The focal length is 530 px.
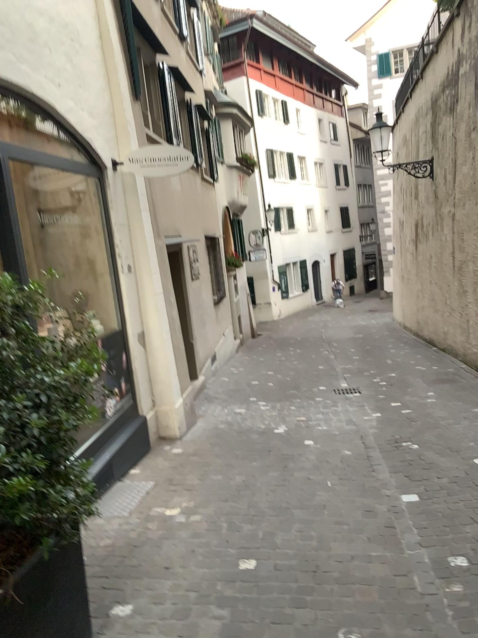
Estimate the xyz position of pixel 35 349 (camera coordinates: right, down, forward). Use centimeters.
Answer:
(-74, 11, 192)

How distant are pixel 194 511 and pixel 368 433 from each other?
6.88ft

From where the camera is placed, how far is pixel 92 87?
4.51 metres

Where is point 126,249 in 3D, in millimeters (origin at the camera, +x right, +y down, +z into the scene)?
(-1057, -634, 4969)

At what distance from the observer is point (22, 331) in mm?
1928

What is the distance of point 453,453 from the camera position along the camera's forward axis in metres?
4.24

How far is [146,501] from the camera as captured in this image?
375cm

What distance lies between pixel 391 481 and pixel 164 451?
2.12 m

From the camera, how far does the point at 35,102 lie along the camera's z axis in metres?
3.58

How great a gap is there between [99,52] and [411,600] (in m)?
4.77

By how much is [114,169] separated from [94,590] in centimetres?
352

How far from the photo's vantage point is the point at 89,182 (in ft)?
15.3

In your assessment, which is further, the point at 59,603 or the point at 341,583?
the point at 341,583

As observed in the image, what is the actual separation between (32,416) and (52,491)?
0.95 ft

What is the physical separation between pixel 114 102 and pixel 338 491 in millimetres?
3916

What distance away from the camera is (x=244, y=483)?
3.98 metres

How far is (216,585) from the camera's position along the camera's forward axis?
8.69 feet

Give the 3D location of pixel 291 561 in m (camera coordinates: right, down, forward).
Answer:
(0.27, 1.30, 2.83)

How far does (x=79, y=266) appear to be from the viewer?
16.1 feet
